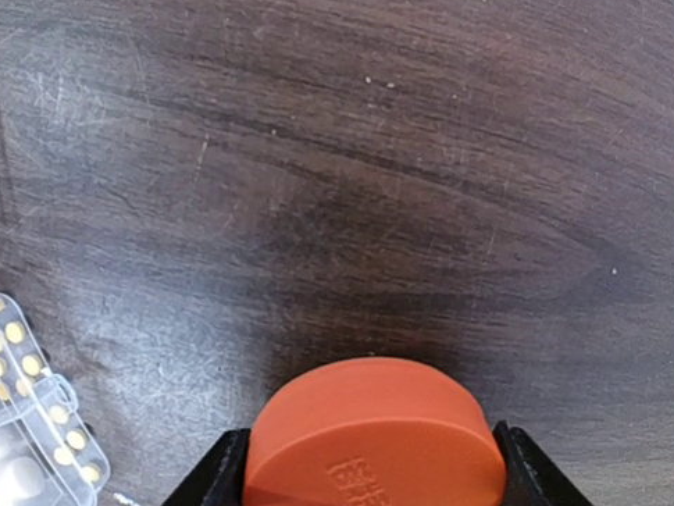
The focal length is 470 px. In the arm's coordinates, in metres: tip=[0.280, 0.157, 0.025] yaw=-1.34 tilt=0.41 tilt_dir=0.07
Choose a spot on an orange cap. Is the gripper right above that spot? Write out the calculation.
Orange cap: pixel (370, 448)
Going straight down, the gripper lands at: (374, 455)
Offset right in the picture: about -0.002 m
Offset up in the picture: about 0.015 m
Picture right, in the arm's axes = (cos(yaw), sin(yaw)) = (cos(-1.34), sin(-1.34)) = (0.229, -0.973)
Picture up, in the arm's axes = (-sin(yaw), cos(yaw)) = (0.973, 0.229)
Move = offset right * picture right + offset up * picture up = -0.002 * (0.229, -0.973) + 0.015 * (0.973, 0.229) = (0.014, 0.005) m
Goal = tip + move = (0.280, 0.157) + (0.014, 0.005) = (0.294, 0.162) m
Length of the move = sqrt(0.014^2 + 0.005^2) = 0.015 m
Lined up (within 0.02 m)? 0.015 < 0.02, so yes
